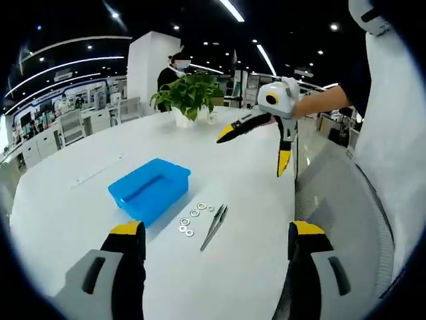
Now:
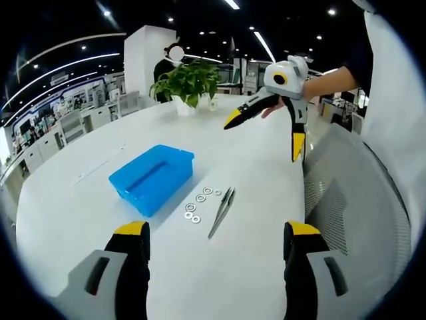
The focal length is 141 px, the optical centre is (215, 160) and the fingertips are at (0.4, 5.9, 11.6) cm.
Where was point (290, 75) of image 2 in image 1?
[281, 96]
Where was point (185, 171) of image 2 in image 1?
[181, 186]
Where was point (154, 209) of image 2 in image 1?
[150, 221]
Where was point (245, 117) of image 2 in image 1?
[238, 133]
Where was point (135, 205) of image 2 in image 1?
[132, 215]
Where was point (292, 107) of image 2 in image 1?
[282, 125]
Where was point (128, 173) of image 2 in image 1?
[126, 184]
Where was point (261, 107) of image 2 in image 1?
[253, 124]
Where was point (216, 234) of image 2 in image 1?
[208, 247]
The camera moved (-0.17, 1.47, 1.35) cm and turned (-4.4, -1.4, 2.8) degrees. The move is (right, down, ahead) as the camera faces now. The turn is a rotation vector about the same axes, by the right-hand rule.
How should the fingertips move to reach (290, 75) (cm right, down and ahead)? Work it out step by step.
In image 1: (281, 96)
Lens distortion: too large to triangulate
Depth: about 18.3 cm
Right of the camera: about 12.8 cm
Down from the camera: about -14.4 cm
Offset = (right, down, depth) - fingertips = (12.8, -14.4, 18.3) - (0.4, 5.9, 11.6) = (12.4, -20.3, 6.7) cm
Between the fingers? no
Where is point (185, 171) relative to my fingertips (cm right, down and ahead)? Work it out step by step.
In image 1: (181, 186)
Lens distortion: small
Without the rotation = (181, 186) rotated by (4.4, 1.4, -2.8) degrees = (186, 176)
Disparity in y = 176 - 171 = 5 px, too small to triangulate
Depth: about 29.6 cm
Right of the camera: about -6.5 cm
Down from the camera: about 2.3 cm
Offset = (right, down, depth) - fingertips = (-6.5, 2.3, 29.6) - (0.4, 5.9, 11.6) = (-6.9, -3.6, 18.0) cm
Between the fingers? no
